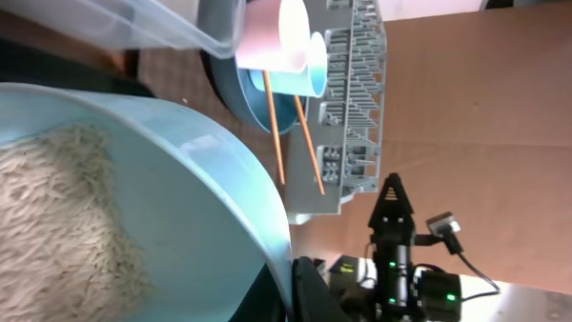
closer: pixel x=20, y=59 or pixel x=467, y=98 - Pixel x=20, y=59
d(pixel x=11, y=19, pixel x=467, y=98) - 1.066 m
estimated 3D distance, pixel x=20, y=59 to pixel x=366, y=85 - 0.783 m
